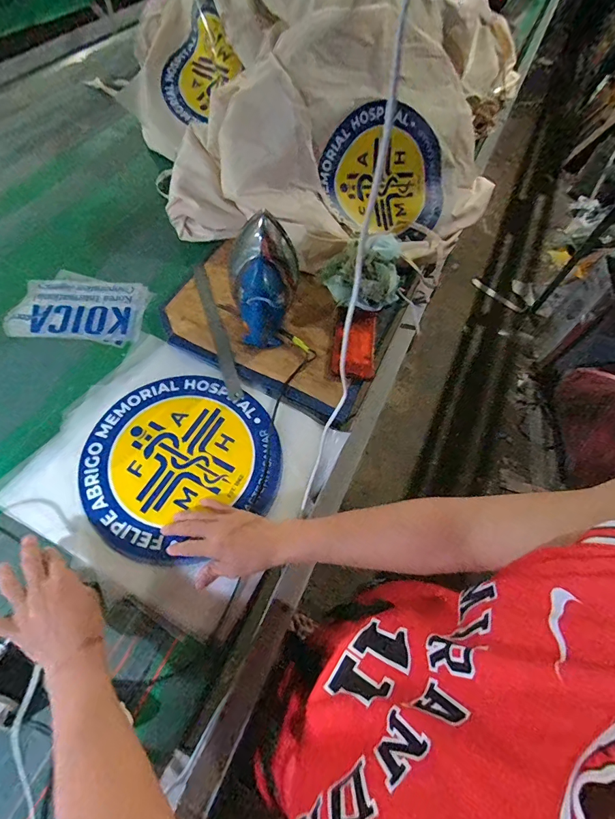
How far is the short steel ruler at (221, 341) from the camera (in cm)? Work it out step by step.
Edge pixels: (199, 265), (237, 401)
True span ~ 26.0 cm
Apparent span = sqrt((237 - 199)**2 + (401 - 265)**2) = 141 px
Focal length ~ 400 px
Depth = focal length * true span / apparent span = 400 * 26.0 / 141 = 73.8 cm
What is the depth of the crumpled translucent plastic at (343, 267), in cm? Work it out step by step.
Edge pixels: (318, 275), (399, 275)
True span ~ 15.7 cm
Apparent span = 399 - 318 = 81 px
Depth = focal length * true span / apparent span = 400 * 15.7 / 81 = 77.5 cm
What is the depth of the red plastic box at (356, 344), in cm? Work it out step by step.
Edge pixels: (357, 311), (354, 380)
True span ~ 12.7 cm
Apparent span = sqrt((357 - 354)**2 + (380 - 311)**2) = 69 px
Depth = focal length * true span / apparent span = 400 * 12.7 / 69 = 73.6 cm
